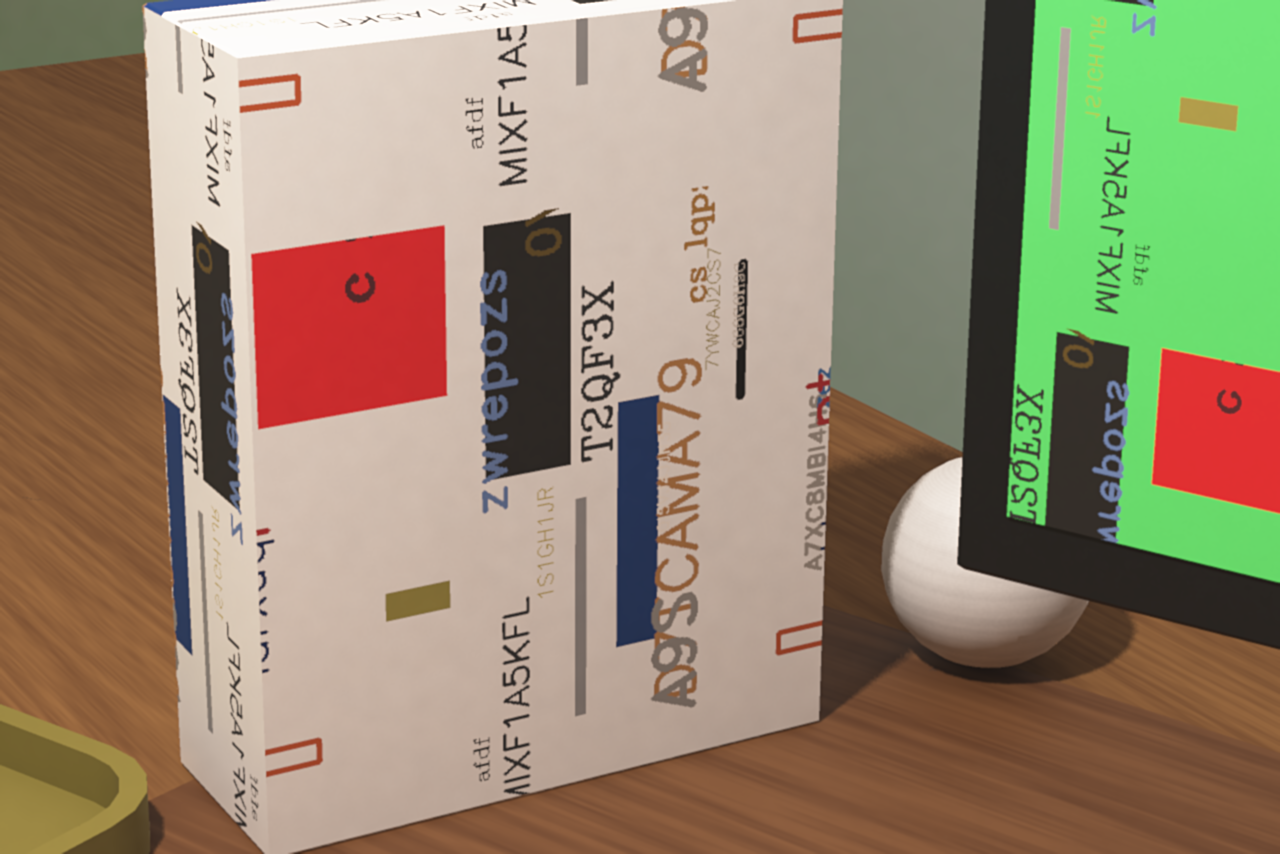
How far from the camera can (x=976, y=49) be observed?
4.192 feet

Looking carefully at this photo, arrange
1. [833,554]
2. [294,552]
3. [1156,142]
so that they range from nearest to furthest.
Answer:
[1156,142] → [294,552] → [833,554]

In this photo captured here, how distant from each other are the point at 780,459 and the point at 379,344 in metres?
0.117

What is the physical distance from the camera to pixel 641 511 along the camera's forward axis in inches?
27.98

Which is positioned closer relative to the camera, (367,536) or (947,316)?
(367,536)

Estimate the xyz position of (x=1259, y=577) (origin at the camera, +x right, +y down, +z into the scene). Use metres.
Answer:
(0.097, 0.024, 0.463)

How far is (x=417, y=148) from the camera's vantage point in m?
0.650

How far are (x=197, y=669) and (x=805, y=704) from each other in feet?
0.511

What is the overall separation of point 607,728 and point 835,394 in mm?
290

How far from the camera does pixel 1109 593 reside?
0.480m

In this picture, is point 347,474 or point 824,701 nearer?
point 347,474

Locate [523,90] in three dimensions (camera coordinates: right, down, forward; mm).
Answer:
(-26, -75, 658)

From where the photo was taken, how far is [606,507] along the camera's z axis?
0.705 metres

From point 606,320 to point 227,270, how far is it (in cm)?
9.2

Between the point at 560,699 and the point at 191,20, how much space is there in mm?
186

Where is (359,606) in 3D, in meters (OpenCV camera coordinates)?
(-0.064, 0.041, 0.679)

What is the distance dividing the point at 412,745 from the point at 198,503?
0.250 ft

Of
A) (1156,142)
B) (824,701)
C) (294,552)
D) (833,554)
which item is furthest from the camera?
(833,554)

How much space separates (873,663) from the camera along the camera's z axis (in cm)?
79.4

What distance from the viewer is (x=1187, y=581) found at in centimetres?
47.1

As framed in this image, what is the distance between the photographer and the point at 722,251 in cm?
69.9

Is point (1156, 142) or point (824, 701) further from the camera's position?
point (824, 701)

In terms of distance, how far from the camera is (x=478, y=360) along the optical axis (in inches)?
26.56
